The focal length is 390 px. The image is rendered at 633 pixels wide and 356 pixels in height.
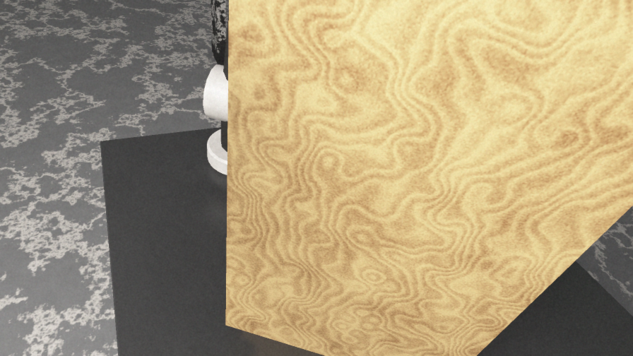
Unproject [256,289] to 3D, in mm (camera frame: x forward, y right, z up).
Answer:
(446, -69, -129)

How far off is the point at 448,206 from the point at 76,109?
1.949 metres

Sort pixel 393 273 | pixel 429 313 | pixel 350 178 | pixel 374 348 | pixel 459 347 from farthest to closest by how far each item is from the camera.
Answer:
pixel 374 348 > pixel 459 347 > pixel 429 313 > pixel 393 273 > pixel 350 178

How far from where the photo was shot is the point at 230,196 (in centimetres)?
35.4

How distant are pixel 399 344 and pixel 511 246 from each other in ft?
0.670

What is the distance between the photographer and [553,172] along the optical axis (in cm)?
26.4

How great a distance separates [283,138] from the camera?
11.71 inches

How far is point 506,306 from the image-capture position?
0.365 metres

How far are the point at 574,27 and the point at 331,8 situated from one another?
132mm

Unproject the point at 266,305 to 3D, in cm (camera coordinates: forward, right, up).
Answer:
(46.3, -6.0, -15.3)

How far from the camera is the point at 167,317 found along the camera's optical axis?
516mm

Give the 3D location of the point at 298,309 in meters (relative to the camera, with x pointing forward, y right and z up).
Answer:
(0.452, -0.021, -0.153)

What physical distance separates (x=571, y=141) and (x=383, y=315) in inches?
10.26

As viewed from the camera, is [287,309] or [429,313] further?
[287,309]

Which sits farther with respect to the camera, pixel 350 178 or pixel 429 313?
pixel 429 313

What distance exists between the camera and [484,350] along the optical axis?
55.5 centimetres

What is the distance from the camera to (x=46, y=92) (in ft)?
6.056

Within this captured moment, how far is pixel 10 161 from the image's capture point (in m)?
1.497

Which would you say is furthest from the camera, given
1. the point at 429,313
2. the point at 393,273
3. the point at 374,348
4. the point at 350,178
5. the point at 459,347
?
the point at 374,348

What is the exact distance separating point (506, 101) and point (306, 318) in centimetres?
33.6

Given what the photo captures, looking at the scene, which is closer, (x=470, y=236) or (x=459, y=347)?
(x=470, y=236)

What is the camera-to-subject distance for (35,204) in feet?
4.495

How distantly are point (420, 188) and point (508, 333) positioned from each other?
1.368 feet
